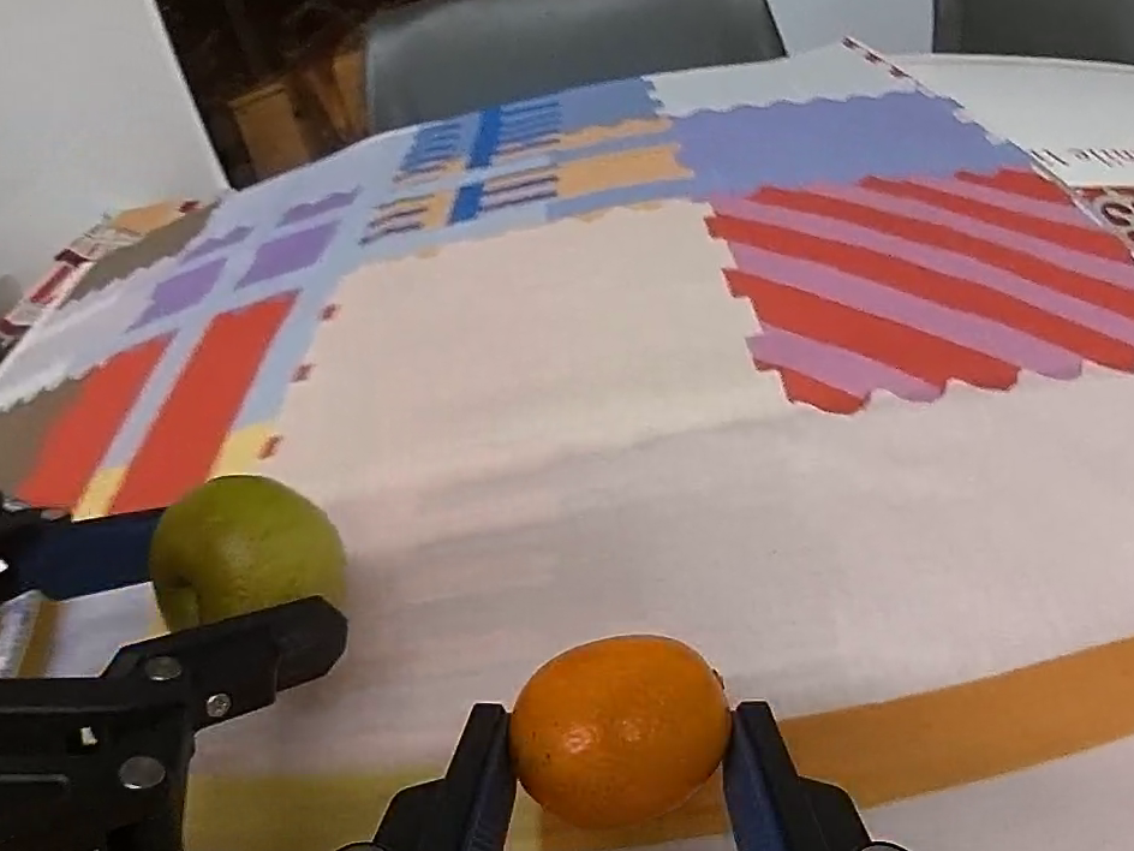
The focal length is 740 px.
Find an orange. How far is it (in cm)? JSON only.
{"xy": [621, 732], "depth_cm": 10.4}
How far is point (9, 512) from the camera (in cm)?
13.4
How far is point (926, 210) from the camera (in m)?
0.308
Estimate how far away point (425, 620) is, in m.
0.200
